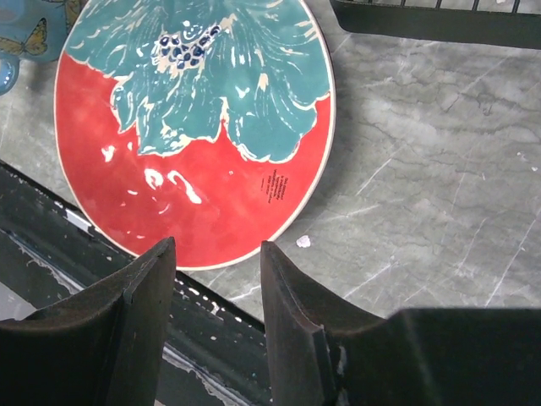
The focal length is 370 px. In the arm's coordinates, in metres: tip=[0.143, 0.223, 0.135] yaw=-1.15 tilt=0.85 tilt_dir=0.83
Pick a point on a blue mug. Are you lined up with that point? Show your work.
Blue mug: at (21, 29)
Going straight down, the gripper lands at: (280, 217)
Error right in the image ≈ -0.194 m
Error up in the image ≈ 0.133 m
Image right, in the arm's axes = (cos(yaw), sin(yaw)) = (cos(-1.15), sin(-1.15)) = (0.408, -0.913)
Image up, in the arm's axes = (-sin(yaw), cos(yaw)) = (0.913, 0.408)
Move = error right × image right + error up × image up = -0.194 × (0.408, -0.913) + 0.133 × (0.913, 0.408) = (0.042, 0.231) m
New position = tip + move = (0.143, 0.223) + (0.042, 0.231) = (0.185, 0.454) m
Distance to move = √(0.042² + 0.231²) = 0.235 m
Lined up (within 0.02 m)? 0.235 ≥ 0.02, so no
